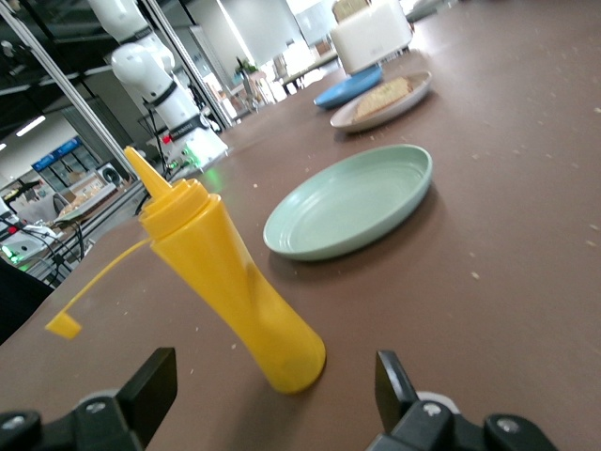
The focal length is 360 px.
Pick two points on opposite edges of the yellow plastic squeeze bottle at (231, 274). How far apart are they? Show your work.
Physical size ≈ 17.5 cm
Opposite edges: (125, 153), (319, 374)
Size in the image = √((319 - 125)² + (374 - 153)²) = 294 px
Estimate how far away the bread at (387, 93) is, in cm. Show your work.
Physical size ≈ 10.9 cm
Opposite edges: (356, 110), (410, 82)
Size in the image = √((410 - 356)² + (110 - 82)²) = 61 px
Distance from the camera = focal length × physical size / size in the image = 360 × 10.9 / 61 = 64.3 cm
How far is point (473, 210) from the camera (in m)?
0.300
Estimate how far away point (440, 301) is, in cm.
23.9
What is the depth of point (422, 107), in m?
0.592
